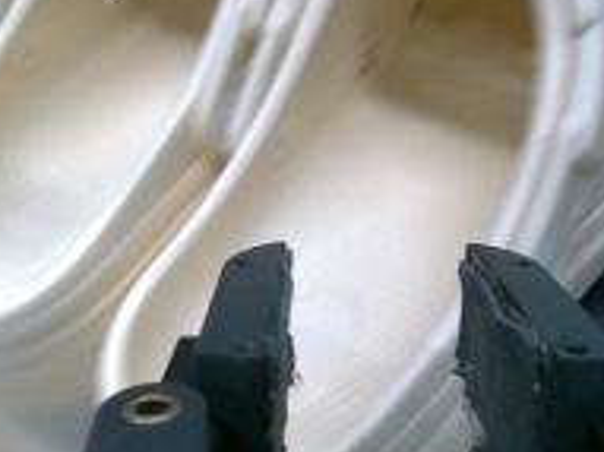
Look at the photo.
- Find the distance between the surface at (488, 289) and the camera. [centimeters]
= 9.3
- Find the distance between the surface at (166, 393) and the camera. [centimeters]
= 7.2
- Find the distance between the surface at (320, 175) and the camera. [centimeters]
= 20.3
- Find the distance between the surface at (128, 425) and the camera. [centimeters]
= 6.7
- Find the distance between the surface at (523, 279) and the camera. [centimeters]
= 9.2
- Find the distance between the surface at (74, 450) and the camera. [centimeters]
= 28.8
